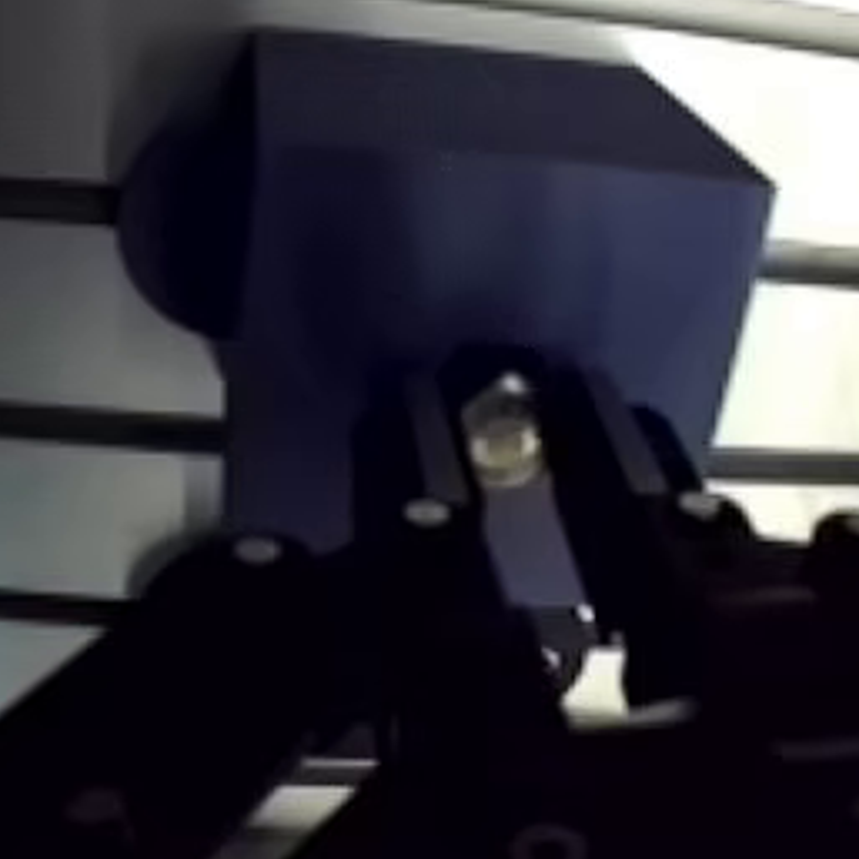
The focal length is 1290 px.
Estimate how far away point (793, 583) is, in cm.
11.8
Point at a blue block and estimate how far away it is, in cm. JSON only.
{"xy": [503, 202], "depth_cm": 17.6}
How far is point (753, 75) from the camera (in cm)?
23.8
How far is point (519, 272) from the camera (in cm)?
18.0
